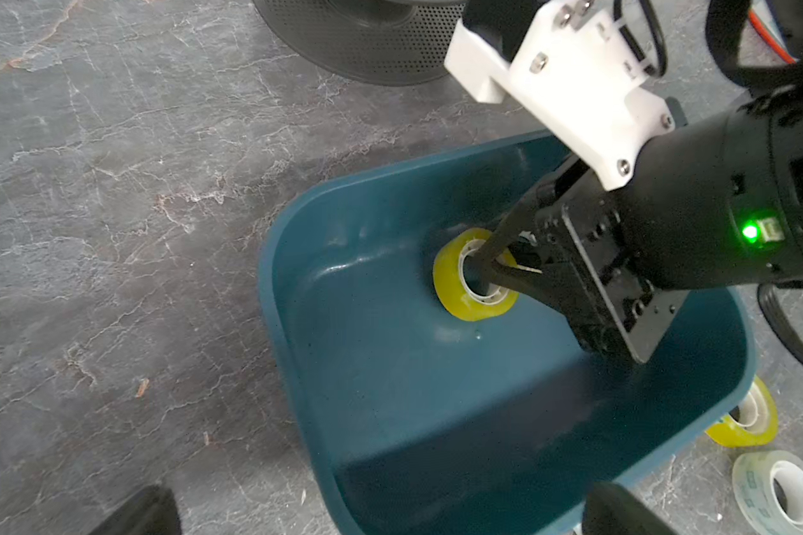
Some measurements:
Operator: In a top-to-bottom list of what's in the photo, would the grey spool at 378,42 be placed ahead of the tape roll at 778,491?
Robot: Yes.
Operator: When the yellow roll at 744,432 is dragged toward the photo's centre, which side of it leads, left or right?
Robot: Left.
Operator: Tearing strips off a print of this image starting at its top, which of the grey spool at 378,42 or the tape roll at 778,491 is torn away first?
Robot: The grey spool.
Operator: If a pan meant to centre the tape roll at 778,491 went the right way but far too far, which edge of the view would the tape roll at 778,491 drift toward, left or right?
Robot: Left.
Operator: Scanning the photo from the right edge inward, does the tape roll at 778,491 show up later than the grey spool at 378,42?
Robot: No.
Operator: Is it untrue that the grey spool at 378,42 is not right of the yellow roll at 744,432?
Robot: No.
